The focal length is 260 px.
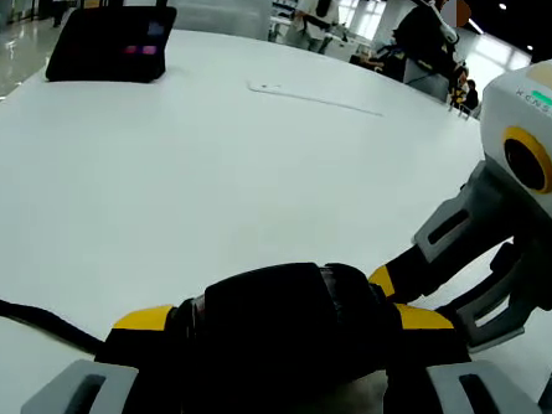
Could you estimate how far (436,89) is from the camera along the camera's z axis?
125.6 cm

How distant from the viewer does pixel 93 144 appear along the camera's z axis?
0.727 ft

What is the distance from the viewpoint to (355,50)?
10.808ft

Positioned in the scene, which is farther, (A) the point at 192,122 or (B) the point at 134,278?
(A) the point at 192,122

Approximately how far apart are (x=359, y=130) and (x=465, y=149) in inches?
18.10

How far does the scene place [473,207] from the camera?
10.8 centimetres

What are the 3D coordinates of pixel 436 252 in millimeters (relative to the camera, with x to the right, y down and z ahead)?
(85, 26, 120)

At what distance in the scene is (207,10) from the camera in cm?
82.8

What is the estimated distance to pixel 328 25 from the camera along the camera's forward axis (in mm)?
2485

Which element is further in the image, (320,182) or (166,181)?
(320,182)

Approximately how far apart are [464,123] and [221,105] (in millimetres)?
1226

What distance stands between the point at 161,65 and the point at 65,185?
28.8 cm

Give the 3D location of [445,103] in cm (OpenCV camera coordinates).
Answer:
(105.1, -63.1, 128.8)

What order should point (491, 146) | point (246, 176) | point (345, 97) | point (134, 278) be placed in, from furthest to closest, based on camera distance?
1. point (345, 97)
2. point (246, 176)
3. point (134, 278)
4. point (491, 146)

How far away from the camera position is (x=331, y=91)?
56.4 cm

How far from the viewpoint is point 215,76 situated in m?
0.439

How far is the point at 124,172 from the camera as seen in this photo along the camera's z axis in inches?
8.19

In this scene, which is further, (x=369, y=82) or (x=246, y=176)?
(x=369, y=82)

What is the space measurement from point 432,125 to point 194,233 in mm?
742

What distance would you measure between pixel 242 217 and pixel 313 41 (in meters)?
3.232

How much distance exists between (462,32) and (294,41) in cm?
521.2

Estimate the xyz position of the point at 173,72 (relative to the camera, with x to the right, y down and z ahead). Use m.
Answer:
(-0.193, -0.242, 0.409)

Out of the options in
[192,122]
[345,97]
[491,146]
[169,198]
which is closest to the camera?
[491,146]
